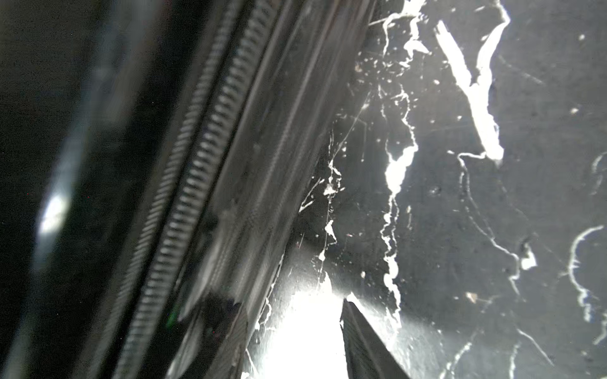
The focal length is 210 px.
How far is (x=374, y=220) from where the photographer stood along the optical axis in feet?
0.424

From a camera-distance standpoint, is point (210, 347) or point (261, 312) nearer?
point (210, 347)

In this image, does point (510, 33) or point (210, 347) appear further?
point (510, 33)

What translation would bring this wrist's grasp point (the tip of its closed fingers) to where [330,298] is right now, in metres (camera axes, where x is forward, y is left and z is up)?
(0.040, -0.022, -0.013)

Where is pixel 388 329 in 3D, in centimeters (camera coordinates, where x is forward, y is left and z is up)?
(12.2, -5.3, -7.4)

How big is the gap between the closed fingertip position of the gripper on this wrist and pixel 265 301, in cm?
6.3

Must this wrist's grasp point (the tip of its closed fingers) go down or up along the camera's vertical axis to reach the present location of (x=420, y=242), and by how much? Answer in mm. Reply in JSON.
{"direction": "up", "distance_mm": 24}

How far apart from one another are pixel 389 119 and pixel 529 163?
7.0 centimetres

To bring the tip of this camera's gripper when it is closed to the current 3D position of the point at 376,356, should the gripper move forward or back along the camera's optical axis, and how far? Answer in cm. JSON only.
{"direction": "back", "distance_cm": 3.2}

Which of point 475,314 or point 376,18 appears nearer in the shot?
point 475,314

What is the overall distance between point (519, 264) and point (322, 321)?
108 mm

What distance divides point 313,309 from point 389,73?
0.148 m

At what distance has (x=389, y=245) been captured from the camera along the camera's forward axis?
125 millimetres

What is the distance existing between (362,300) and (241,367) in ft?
0.254

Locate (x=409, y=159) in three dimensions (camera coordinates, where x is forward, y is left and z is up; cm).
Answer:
(12.5, -6.7, 1.7)

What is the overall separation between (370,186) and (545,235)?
83mm

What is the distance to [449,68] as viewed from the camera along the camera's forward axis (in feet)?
0.399

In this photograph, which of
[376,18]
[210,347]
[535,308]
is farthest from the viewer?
[376,18]

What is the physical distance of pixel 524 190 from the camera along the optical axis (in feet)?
0.349

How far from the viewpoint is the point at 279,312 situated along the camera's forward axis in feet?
0.479

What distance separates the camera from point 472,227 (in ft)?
0.369

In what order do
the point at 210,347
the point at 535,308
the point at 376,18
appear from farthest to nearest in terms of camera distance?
the point at 376,18 > the point at 535,308 > the point at 210,347

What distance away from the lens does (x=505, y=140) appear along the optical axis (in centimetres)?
11.0

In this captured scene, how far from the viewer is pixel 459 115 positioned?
118 mm

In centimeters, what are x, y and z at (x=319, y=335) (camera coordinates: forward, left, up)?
(13.5, -1.5, -8.6)

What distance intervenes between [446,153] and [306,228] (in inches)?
3.62

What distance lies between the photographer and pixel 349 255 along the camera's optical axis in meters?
0.133
